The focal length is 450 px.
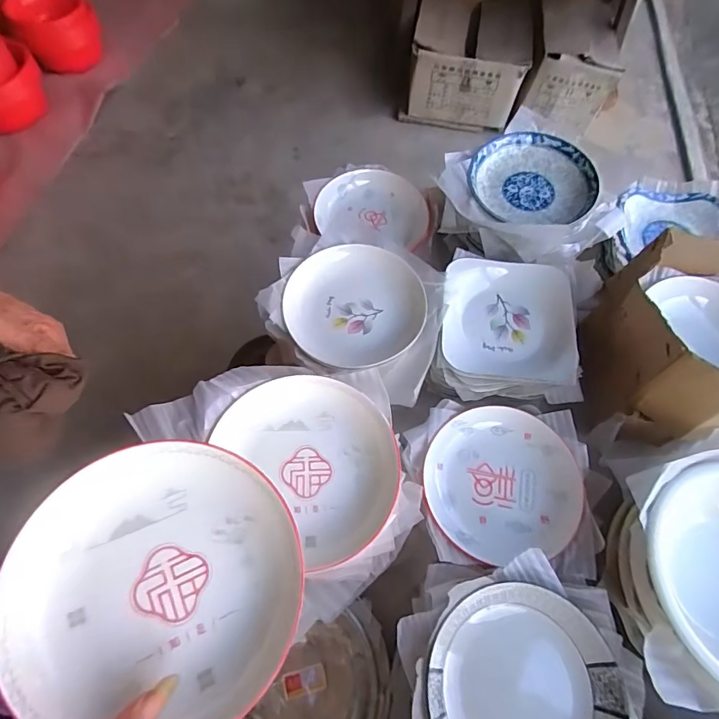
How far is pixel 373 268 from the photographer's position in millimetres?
669

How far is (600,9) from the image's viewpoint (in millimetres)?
1659

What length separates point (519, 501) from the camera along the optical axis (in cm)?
59.3

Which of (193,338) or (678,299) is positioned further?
(193,338)

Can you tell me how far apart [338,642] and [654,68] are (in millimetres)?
2475

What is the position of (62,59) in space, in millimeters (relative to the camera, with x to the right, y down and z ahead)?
(-1227, -1240, 1877)

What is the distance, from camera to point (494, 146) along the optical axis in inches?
30.55

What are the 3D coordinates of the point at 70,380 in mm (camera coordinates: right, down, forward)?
(-207, 15, 325)

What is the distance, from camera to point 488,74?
159.0cm

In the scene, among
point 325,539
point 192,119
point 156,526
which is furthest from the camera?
point 192,119

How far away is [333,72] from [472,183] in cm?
172.1

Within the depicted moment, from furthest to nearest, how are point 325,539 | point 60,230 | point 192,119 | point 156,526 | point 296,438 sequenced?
point 192,119
point 60,230
point 296,438
point 325,539
point 156,526

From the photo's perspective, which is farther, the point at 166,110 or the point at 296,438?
the point at 166,110

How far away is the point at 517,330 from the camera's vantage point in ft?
2.12

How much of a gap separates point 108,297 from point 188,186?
551 millimetres

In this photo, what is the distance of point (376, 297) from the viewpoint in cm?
66.3

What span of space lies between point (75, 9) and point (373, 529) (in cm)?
227.2

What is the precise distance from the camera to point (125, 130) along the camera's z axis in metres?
1.85

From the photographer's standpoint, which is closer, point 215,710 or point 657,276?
point 215,710

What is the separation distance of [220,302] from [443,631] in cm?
112.3

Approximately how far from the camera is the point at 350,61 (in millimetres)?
2077

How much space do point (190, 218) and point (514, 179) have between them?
3.892 ft

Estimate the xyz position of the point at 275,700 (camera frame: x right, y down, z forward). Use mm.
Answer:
(-100, 404, 538)
